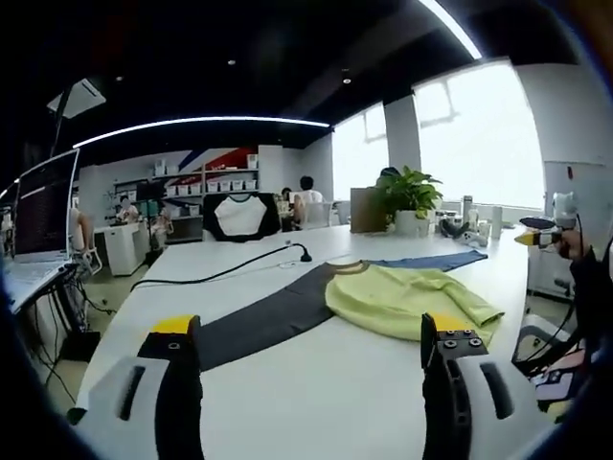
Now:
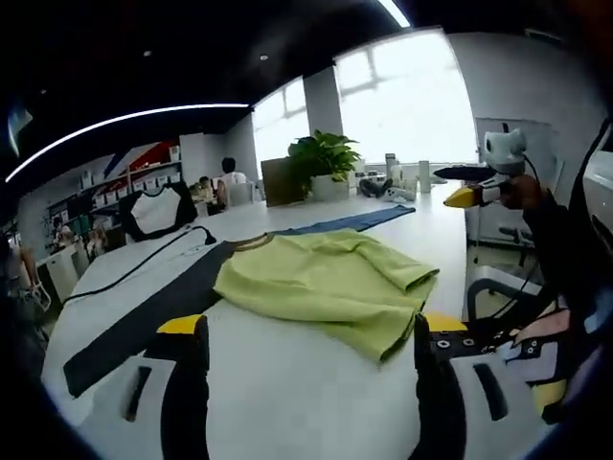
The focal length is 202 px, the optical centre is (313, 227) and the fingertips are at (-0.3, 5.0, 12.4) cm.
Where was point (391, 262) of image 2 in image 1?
[470, 302]
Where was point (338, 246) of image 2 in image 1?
[431, 284]
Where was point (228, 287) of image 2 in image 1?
[343, 307]
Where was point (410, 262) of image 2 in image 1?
[484, 303]
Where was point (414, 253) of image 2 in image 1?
[486, 297]
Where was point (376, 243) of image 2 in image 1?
[460, 285]
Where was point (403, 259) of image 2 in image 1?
[479, 301]
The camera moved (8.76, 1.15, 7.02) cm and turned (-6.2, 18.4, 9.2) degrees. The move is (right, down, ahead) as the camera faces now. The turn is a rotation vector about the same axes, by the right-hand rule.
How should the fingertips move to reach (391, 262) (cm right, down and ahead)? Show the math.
In image 1: (470, 302)
Lens distortion: too large to triangulate
Depth by eye ~ 28.0 cm
Right of the camera ~ 11.5 cm
Down from the camera ~ 5.1 cm
Offset = (right, down, depth) - fingertips = (11.5, 5.1, 28.0) - (-0.3, 5.0, 12.4) = (11.8, 0.1, 15.6) cm
Between the fingers? no
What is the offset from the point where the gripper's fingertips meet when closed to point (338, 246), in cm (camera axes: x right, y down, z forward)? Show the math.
In image 1: (431, 284)
Lens distortion: too large to triangulate
Depth by eye ~ 37.2 cm
Right of the camera = (x - centre x) * depth / focal length = (338 - 313) * 37.2 / 202 = 4.6 cm
Down from the camera = (y - centre y) * depth / focal length = (246 - 227) * 37.2 / 202 = 3.5 cm
Offset = (right, down, depth) - fingertips = (4.6, 3.5, 37.2) - (-0.3, 5.0, 12.4) = (4.9, -1.5, 24.8) cm
Between the fingers? no
